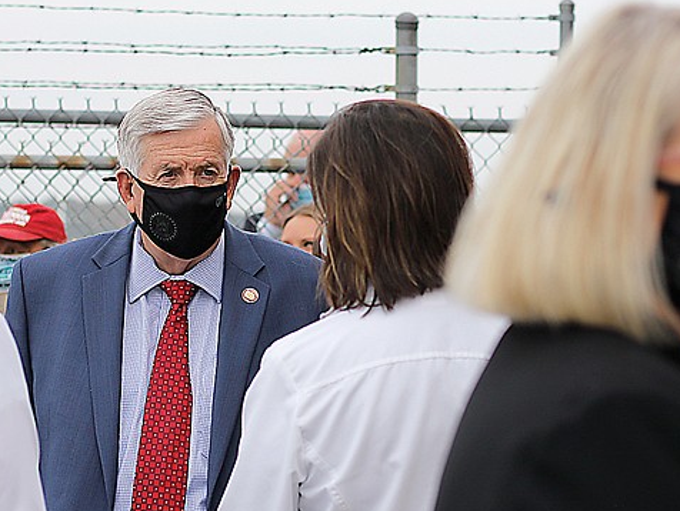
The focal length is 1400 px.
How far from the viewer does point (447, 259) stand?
2642mm

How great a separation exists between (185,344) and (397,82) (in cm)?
160

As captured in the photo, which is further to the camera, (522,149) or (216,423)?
(216,423)

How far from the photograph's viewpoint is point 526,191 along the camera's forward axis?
1.50m

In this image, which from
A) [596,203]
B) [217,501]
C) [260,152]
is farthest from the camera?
[260,152]

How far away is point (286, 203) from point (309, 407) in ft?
10.3

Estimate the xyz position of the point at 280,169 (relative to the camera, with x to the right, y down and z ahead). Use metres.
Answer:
(-0.20, -0.30, 4.78)

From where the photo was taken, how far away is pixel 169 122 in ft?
11.4

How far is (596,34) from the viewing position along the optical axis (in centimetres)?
153

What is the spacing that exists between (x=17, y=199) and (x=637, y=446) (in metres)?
3.65

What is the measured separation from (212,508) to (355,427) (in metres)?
0.74

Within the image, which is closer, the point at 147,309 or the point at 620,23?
the point at 620,23

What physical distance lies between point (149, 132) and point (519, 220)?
2121 mm

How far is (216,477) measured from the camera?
3.18 meters

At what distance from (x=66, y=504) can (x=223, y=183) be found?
0.88 m

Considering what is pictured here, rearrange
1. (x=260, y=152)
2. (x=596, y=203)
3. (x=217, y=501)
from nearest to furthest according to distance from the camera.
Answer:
1. (x=596, y=203)
2. (x=217, y=501)
3. (x=260, y=152)

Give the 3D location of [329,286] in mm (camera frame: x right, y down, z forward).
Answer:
(-21, 59, 2711)

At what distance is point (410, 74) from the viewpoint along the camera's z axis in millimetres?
4615

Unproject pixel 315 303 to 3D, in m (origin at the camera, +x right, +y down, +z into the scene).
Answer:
(-0.06, 0.12, 3.54)

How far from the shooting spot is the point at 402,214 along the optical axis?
2625mm

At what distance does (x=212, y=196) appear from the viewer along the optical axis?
345 centimetres

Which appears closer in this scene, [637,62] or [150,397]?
[637,62]

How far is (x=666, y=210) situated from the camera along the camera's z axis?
1.45m
